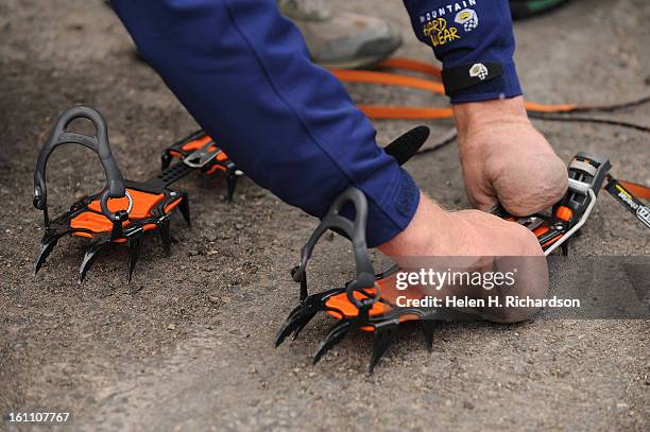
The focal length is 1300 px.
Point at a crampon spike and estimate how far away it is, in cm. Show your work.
Position in the image: (382, 343)
Opposite edges: (368, 372), (392, 323)
Size in pixels = √((392 - 368)² + (372 - 323)²) = 55 px
True size ≈ 4.4 cm
Depth = focal length × true size / size in pixels = 1300 × 4.4 / 55 = 104.0 cm
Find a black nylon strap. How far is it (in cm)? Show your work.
Position in the image: (469, 75)
Opposite edges: (443, 83), (502, 67)
Size in pixels = √((502 - 443)² + (83 - 67)²) = 61 px
True size ≈ 5.8 cm
Depth = focal length × true size / size in pixels = 1300 × 5.8 / 61 = 123.6 cm
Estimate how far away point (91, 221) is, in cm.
117.2
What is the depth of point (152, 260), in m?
1.195
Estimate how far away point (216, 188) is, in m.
1.339
